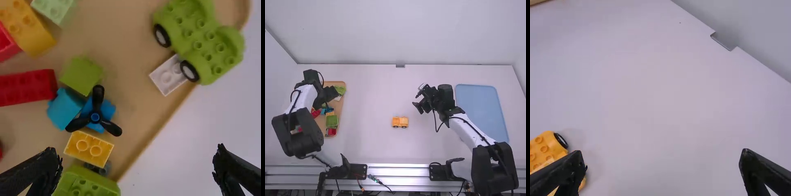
- Can you tell me the distance from the gripper's fingers to the wheeled car at (546,149)?
- 18.3 cm.
